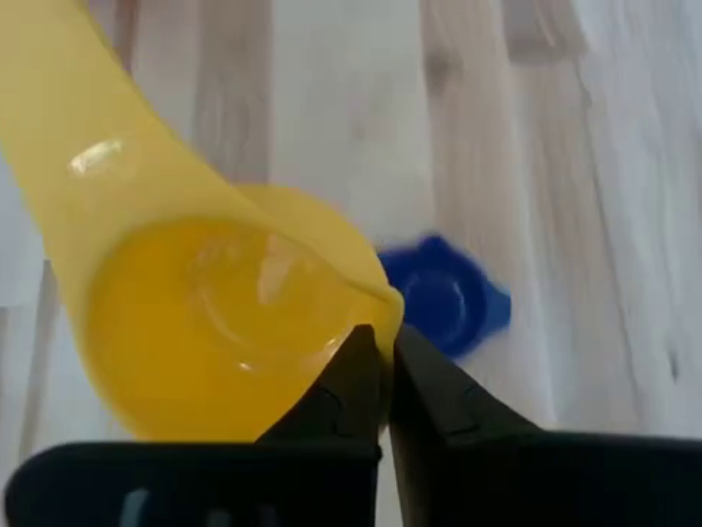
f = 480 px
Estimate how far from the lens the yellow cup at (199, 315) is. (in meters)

0.125 m

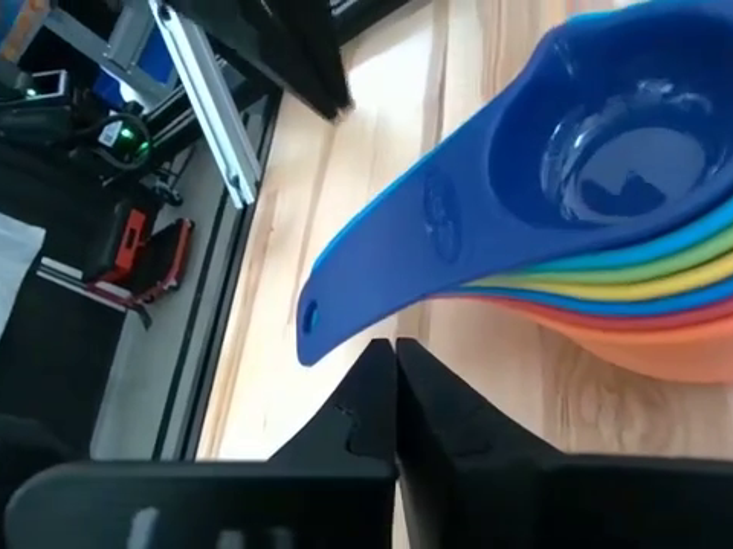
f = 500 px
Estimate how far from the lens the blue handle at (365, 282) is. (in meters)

0.135 m

